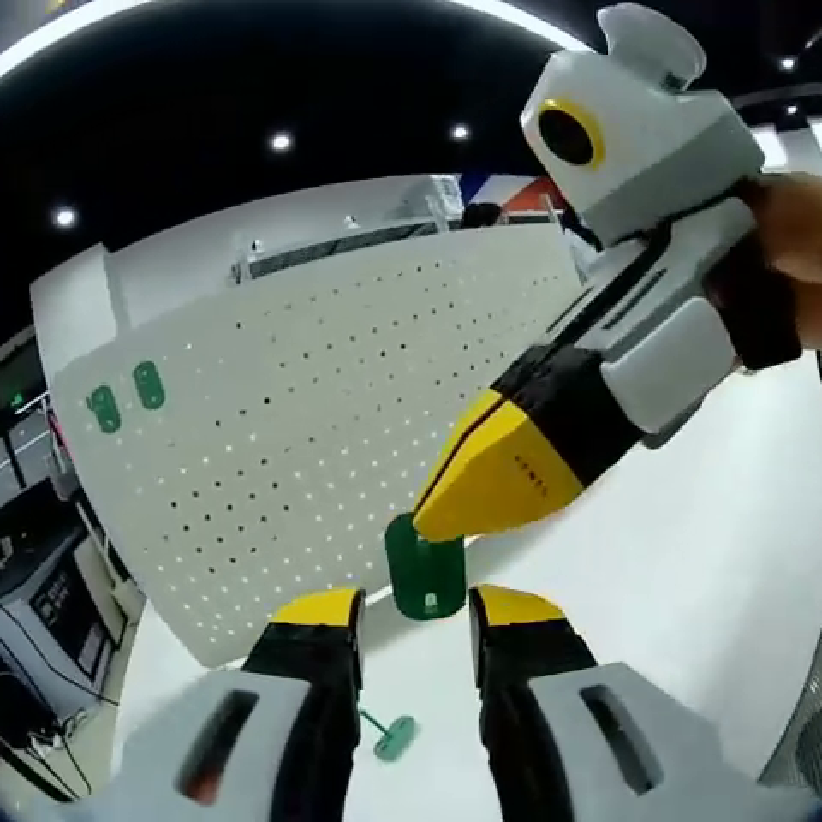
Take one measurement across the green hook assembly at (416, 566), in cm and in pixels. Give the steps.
Physical size ~ 2.5 cm
Edges: (388, 571), (465, 559)
Size in the image = sqrt((465 - 388)**2 + (571 - 559)**2) = 78 px
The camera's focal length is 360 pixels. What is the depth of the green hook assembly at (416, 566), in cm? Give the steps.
Distance = focal length * physical size / size in the image = 360 * 2.5 / 78 = 11.5 cm
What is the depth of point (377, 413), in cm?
37.6
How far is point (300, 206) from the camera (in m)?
2.58
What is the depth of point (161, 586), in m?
0.28
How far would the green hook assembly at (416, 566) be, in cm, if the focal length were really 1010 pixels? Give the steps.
Distance = focal length * physical size / size in the image = 1010 * 2.5 / 78 = 32.4 cm
